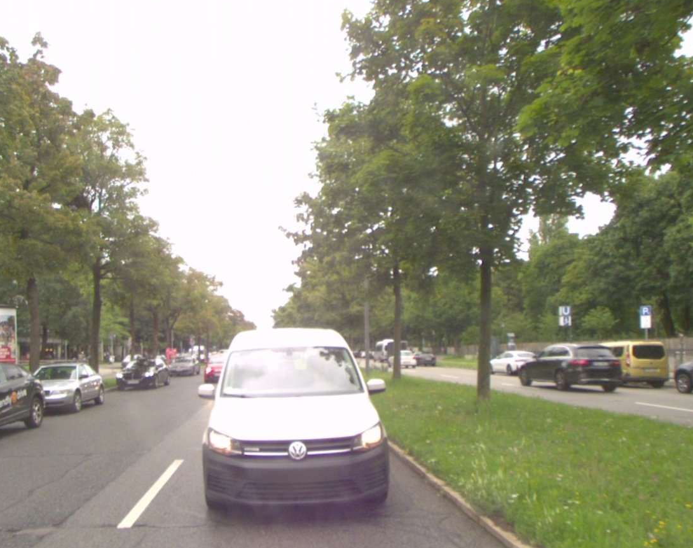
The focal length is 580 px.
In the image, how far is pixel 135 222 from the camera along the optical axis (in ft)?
81.3

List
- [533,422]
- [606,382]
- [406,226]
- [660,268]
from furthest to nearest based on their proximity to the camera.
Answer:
[660,268], [606,382], [406,226], [533,422]

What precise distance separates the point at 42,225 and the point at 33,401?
11363mm

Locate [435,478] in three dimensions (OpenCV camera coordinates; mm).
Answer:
(952, 2290, 6395)

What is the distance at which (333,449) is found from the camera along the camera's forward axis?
4.94 metres

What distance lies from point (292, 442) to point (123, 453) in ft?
18.4

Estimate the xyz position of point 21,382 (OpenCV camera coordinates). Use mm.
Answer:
(-7141, 2322, 11658)

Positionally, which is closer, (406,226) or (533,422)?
(533,422)

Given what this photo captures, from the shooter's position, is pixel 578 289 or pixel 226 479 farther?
pixel 578 289

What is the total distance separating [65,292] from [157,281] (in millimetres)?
27680

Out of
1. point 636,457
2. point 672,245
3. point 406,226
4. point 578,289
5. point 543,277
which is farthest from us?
point 543,277

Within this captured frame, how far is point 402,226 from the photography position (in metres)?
12.9

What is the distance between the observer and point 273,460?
15.4ft

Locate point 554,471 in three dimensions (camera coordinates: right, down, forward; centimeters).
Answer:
(226, 221, 654)

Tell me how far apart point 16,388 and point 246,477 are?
350 inches

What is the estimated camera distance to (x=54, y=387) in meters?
14.6

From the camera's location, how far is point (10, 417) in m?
10.6

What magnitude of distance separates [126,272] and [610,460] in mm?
23184

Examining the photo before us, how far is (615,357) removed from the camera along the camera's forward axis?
62.2 feet

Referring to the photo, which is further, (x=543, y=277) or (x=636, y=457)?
(x=543, y=277)

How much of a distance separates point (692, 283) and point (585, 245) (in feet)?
75.7

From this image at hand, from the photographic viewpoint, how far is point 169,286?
28374 millimetres

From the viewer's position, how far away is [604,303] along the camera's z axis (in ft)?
228
